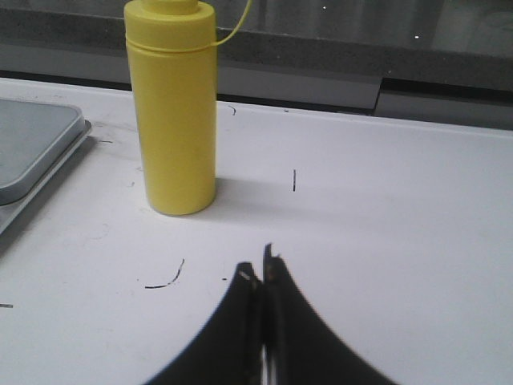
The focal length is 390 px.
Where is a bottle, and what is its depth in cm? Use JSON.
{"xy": [171, 47], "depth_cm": 25.5}
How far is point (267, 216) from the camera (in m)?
0.35
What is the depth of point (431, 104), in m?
0.52
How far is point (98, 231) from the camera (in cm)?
32.1
